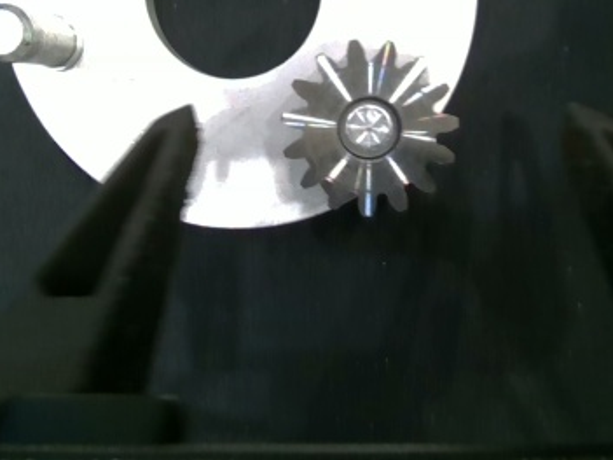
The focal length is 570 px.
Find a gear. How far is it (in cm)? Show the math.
Location: (372, 126)
Edges: (321, 80), (432, 191)
Size in the image = √((432 - 321)² + (191 - 80)²) = 157 px
Actual size ≈ 3.8 cm
Distance from the camera = focal length · actual size / size in the image = 570 · 3.8 / 157 = 13.8 cm
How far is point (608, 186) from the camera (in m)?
0.103
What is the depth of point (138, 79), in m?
0.165
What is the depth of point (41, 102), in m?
0.166
